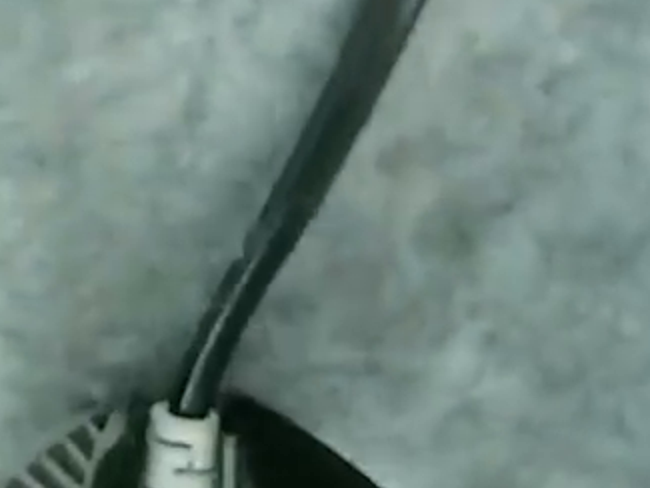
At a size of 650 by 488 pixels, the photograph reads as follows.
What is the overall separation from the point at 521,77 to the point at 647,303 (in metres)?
0.035

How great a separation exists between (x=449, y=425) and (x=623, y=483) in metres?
0.027

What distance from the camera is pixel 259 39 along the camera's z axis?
109mm

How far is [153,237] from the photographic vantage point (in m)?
0.119

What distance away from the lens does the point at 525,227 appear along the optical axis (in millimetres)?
118

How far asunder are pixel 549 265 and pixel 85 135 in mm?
62

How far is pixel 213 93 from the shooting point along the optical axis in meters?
0.111

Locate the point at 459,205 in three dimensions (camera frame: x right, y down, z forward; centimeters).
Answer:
(1.7, -0.5, 11.6)

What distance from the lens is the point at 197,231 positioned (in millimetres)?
119

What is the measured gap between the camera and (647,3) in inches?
4.24

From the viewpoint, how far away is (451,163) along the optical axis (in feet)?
0.376

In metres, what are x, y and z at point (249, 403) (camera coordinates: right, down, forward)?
(-0.011, 0.022, 0.125)

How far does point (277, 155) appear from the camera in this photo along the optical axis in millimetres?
116

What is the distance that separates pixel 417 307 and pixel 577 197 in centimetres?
2.4

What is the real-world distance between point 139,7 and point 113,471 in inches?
2.20

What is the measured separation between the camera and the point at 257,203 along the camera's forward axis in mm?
118

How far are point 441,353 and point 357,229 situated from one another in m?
0.021

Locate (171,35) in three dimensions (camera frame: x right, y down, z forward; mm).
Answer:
(-18, -25, 107)
